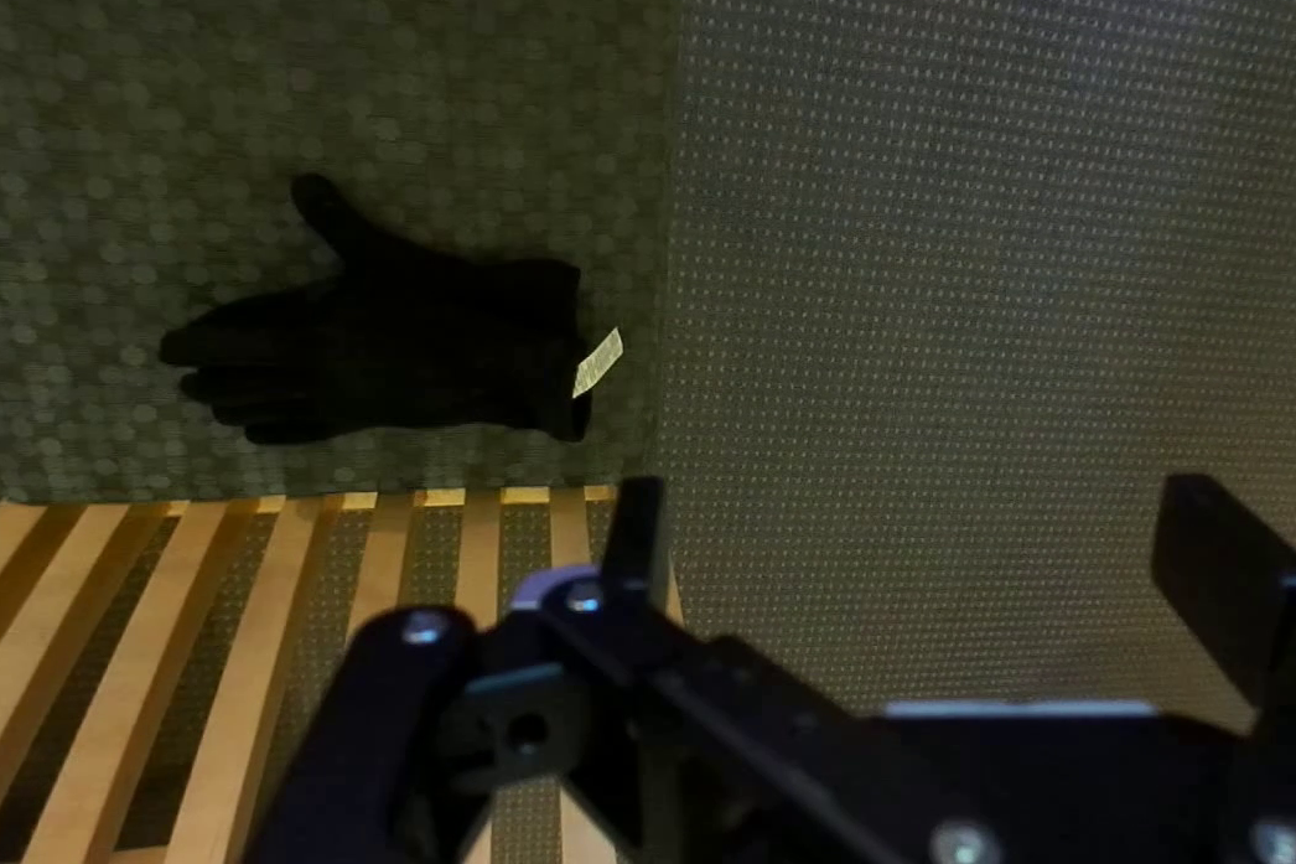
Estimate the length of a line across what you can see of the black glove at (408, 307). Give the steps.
Actual size: about 22.6 cm
Edges: (209, 311), (578, 305)
Apparent size = sqrt((578 - 209)^2 + (311 - 305)^2) = 369 px
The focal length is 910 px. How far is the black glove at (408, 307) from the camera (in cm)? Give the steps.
Depth = focal length * actual size / apparent size = 910 * 22.6 / 369 = 55.7 cm
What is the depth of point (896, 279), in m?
1.442
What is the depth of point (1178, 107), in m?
1.415
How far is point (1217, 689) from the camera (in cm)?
208.3
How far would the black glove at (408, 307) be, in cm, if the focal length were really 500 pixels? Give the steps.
Depth = focal length * actual size / apparent size = 500 * 22.6 / 369 = 30.6 cm
